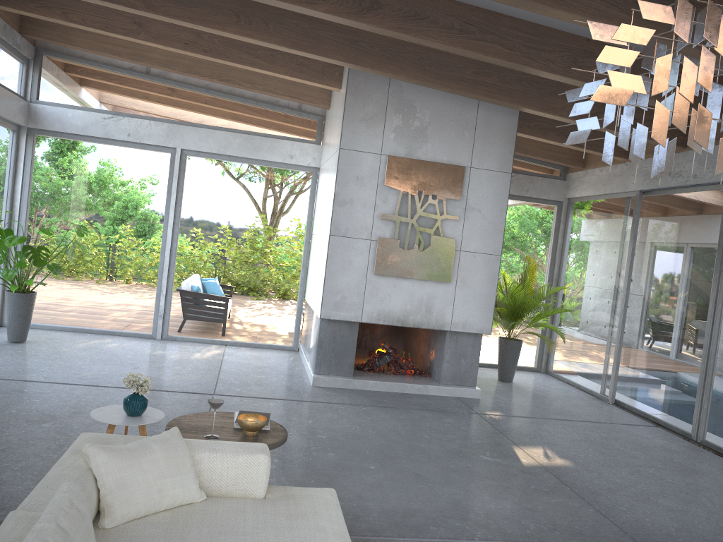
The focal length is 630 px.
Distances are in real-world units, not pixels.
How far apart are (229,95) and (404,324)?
4160 mm

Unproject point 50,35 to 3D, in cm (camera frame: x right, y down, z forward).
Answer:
(-389, -295, 783)

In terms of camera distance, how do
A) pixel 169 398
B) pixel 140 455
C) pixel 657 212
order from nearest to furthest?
pixel 140 455
pixel 169 398
pixel 657 212

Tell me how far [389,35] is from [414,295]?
299 cm

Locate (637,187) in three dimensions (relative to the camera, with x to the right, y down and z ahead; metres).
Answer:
(3.47, -1.05, 7.86)

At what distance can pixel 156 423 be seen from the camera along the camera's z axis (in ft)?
16.7

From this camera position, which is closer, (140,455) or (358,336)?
(140,455)

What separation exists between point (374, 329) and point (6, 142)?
552cm

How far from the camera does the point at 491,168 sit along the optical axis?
7267 millimetres

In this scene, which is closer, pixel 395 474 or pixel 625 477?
pixel 395 474

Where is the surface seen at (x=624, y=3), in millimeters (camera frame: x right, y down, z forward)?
(1794, -1828, 4271)

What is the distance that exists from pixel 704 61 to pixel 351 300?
5.64 metres

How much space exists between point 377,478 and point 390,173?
3634mm

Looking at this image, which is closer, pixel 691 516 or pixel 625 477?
pixel 691 516

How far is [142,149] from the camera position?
8623mm

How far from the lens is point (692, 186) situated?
705 centimetres

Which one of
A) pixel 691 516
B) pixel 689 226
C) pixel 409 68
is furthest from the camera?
pixel 689 226

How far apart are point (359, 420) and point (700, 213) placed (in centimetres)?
440

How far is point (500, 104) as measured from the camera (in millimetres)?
6715

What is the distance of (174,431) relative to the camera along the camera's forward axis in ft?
10.3

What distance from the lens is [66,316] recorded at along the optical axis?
28.2 ft

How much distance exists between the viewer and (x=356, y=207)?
703 cm

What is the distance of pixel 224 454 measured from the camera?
126 inches
